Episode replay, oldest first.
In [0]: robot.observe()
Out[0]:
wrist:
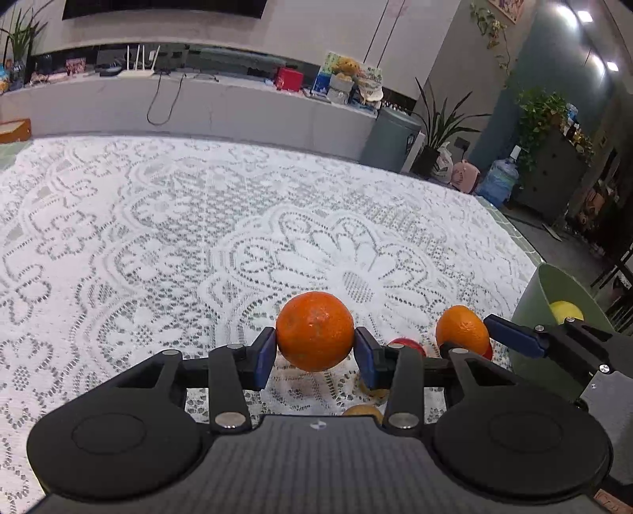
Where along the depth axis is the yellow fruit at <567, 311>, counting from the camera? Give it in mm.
246
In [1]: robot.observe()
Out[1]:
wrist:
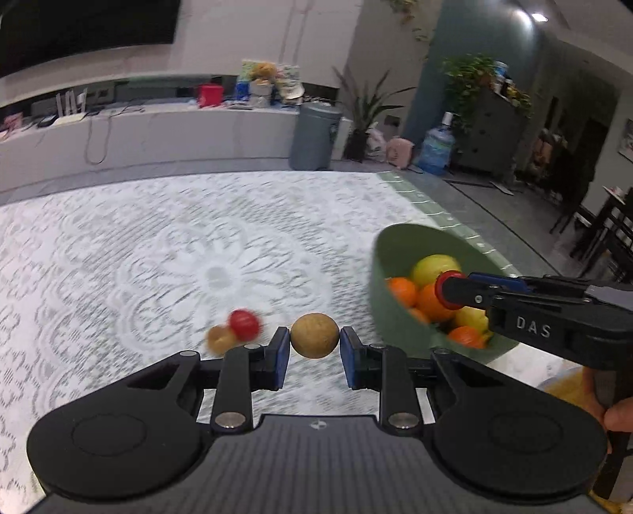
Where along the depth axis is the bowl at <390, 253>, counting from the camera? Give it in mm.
342
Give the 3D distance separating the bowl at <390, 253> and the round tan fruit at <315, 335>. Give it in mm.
219
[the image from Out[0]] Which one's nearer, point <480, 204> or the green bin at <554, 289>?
green bin at <554, 289>
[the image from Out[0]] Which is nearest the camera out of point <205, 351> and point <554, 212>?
point <205, 351>
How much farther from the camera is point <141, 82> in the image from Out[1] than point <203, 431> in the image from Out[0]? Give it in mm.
1234
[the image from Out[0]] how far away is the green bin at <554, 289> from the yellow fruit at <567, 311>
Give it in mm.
40
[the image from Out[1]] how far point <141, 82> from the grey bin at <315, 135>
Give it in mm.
1145
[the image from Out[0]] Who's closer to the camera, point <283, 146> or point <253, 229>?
point <253, 229>
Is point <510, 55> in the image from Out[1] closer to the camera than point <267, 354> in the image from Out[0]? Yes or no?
No
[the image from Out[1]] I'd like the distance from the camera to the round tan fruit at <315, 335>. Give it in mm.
147
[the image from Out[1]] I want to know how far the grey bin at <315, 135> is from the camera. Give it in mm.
1571
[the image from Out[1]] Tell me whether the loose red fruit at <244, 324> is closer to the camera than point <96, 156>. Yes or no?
Yes
